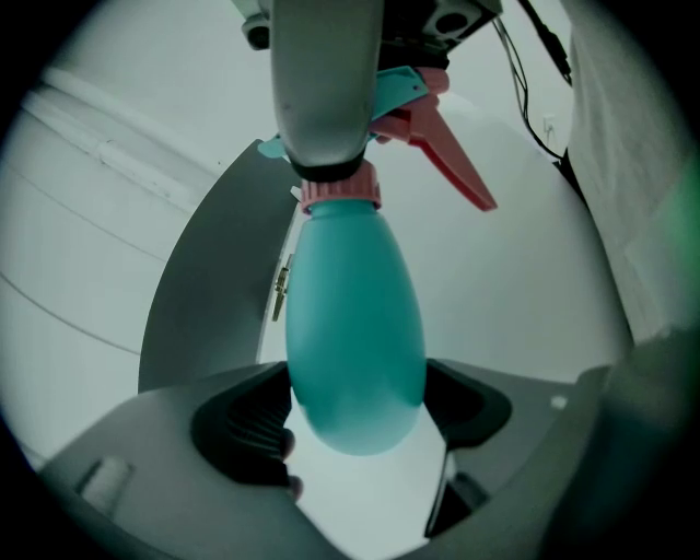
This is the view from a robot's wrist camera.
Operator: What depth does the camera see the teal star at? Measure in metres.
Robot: not visible
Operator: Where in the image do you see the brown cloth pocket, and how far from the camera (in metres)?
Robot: can't see any brown cloth pocket
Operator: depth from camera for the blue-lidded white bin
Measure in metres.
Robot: not in view
